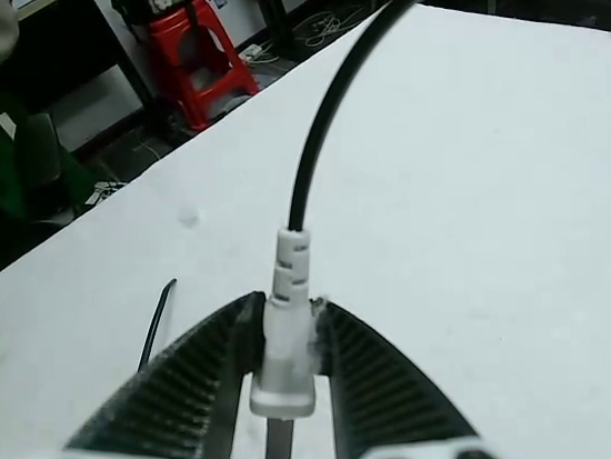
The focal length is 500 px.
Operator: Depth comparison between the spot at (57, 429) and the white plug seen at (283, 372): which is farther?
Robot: The spot at (57, 429).
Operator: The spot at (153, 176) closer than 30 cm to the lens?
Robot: nope
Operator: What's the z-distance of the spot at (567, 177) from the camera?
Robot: Approximately 32.6 cm.
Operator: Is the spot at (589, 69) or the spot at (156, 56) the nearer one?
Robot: Should be the spot at (589, 69).
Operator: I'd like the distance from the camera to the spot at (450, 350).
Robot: 27.8 cm, roughly.
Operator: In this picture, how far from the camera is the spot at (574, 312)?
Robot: 27.0 cm or so.
